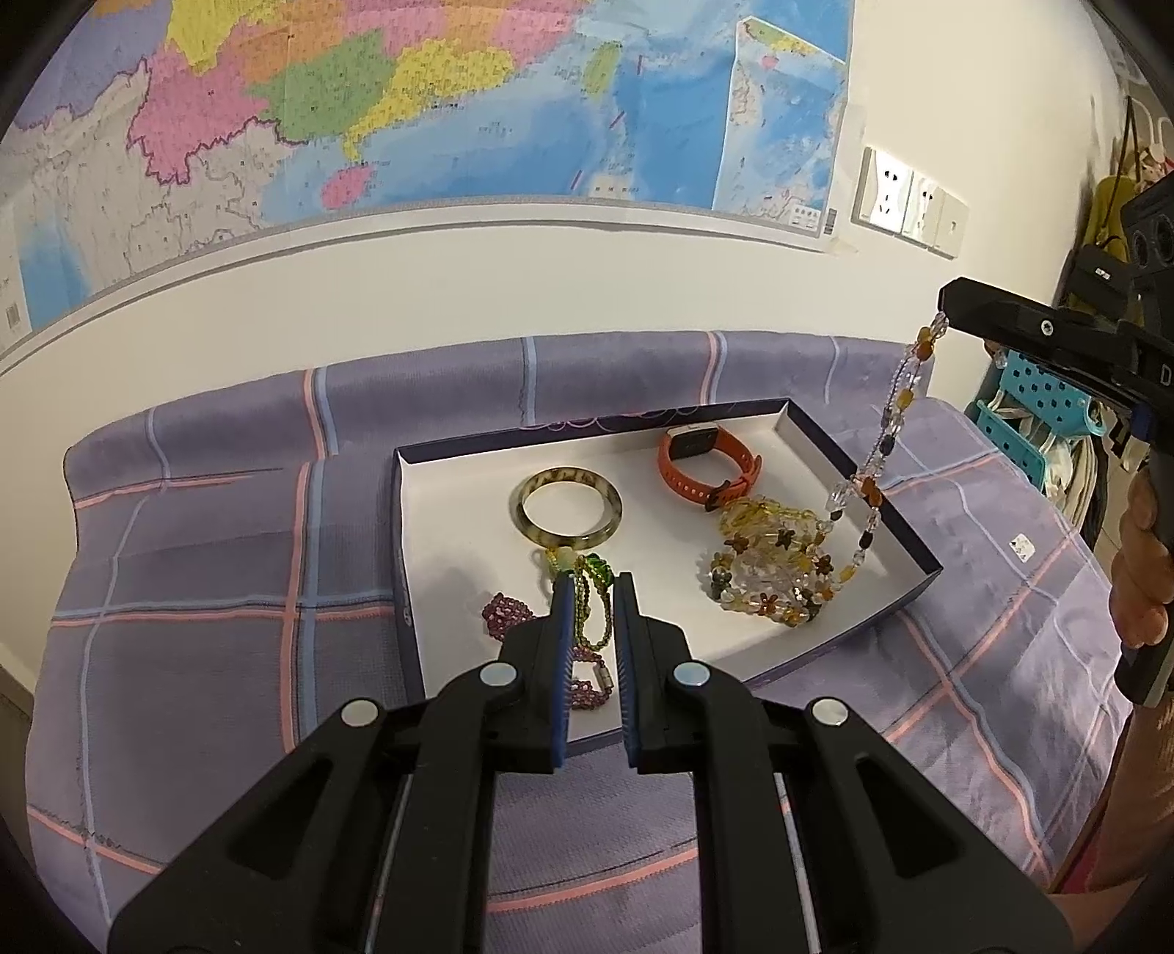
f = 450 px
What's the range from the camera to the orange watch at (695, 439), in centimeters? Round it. I'd say 30 centimeters.
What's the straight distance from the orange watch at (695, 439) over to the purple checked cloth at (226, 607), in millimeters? The distance is about 314 millimeters.
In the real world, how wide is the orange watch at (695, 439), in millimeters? That'd be about 68 millimeters.
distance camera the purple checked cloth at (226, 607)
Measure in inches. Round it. Approximately 7 inches.
